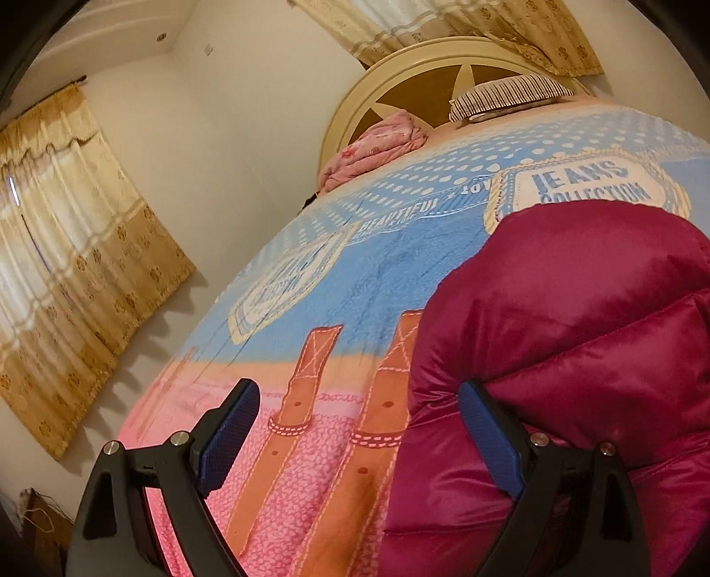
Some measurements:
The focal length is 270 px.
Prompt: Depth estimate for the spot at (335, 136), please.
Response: 152.5 cm.

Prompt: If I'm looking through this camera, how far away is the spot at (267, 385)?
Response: 30.1 cm.

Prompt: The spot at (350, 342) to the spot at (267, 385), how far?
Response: 11.4 cm.

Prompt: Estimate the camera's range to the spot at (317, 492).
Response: 16.6 cm.

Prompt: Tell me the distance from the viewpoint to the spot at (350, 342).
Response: 28.1 cm.

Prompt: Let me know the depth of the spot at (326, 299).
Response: 37.8 cm.

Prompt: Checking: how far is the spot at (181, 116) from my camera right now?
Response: 137.4 cm.

